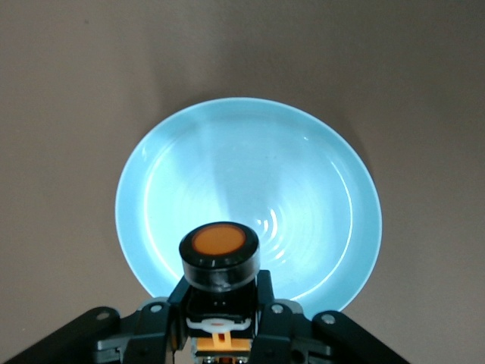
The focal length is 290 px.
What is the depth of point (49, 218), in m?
0.24
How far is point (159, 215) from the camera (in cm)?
22.0
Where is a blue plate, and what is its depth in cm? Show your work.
Location: (256, 163)
Opposite edges: (118, 185), (381, 221)
Apparent span = sqrt((381 - 118)^2 + (221 - 185)^2) = 265 px
True span: about 17.9 cm
Distance = focal length * true span / apparent span = 290 * 17.9 / 265 = 19.6 cm
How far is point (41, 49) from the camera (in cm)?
20.0
